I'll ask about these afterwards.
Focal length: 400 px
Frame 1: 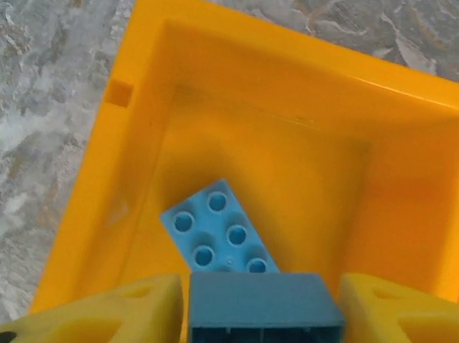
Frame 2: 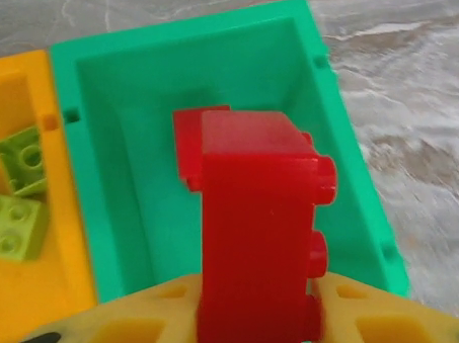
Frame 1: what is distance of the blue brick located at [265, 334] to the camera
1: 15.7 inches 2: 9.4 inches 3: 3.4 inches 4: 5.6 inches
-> 3
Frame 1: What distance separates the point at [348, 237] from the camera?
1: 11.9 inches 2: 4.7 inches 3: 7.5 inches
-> 3
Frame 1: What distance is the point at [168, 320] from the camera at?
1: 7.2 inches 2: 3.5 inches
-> 2
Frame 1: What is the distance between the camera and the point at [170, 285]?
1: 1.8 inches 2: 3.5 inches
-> 2
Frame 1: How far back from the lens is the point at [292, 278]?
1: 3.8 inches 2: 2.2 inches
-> 1
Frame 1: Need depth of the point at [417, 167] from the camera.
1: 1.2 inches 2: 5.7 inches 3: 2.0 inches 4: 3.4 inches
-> 2
